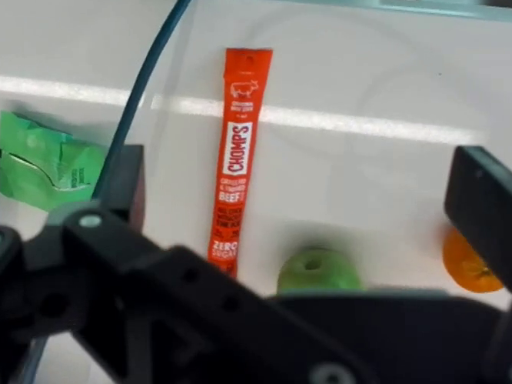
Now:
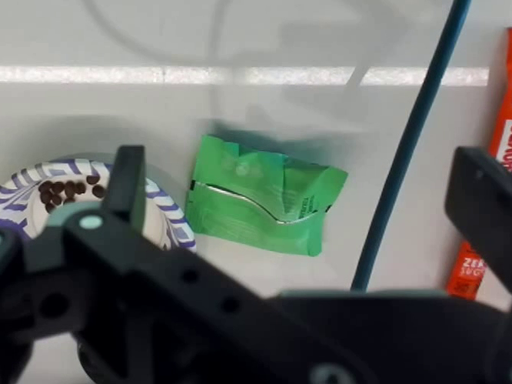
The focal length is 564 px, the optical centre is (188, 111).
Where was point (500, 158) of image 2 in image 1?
[228, 154]
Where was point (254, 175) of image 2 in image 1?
[40, 147]
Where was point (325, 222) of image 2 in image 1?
hidden
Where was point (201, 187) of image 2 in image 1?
[6, 155]
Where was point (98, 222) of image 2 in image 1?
on the gripper
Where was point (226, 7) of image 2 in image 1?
[17, 10]
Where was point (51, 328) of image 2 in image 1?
on the gripper
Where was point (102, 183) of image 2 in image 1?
out of view
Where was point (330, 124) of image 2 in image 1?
[102, 113]
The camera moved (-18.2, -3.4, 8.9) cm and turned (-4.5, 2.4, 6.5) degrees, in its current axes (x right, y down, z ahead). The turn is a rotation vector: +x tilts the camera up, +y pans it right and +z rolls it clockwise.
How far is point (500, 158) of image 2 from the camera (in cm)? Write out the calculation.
Same point in image 1: (228, 154)
Lens distortion: small
Without the rotation = (228, 154) rotated by (4.5, -2.4, -6.5) degrees = (206, 106)
Disparity in x = 206 − 500 = -294 px
Pixels from centre = 206 − 188 = 18 px
Depth = (focal length × move right − pixels from centre × move ahead) / disparity = (564 × (-18.2) − 18 × 8.9) / (-294) = (-10264.8 − 160.2) / (-294) = -10425 / (-294) = 35.5 cm
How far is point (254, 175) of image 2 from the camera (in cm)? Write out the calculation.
Same point in image 1: (40, 147)
Lens distortion: small
Without the rotation = (40, 147) rotated by (4.5, -2.4, -6.5) degrees = (18, 121)
Disparity in x = 18 − 254 = -236 px
Pixels from centre = 18 − 188 = -170 px
Depth = (focal length × move right − pixels from centre × move ahead) / disparity = (564 × (-18.2) − (-170) × 8.9) / (-236) = (-10264.8 − (-1513)) / (-236) = -8751.8 / (-236) = 37.1 cm
